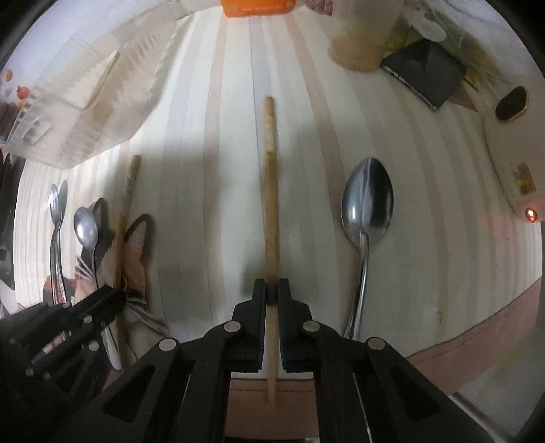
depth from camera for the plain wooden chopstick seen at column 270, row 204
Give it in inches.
5.5

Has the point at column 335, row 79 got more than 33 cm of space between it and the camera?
no

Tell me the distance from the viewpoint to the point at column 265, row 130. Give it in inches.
5.9

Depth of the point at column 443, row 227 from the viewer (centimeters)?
12.9

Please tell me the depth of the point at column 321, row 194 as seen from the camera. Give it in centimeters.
14.1

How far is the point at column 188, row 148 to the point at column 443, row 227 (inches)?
8.5

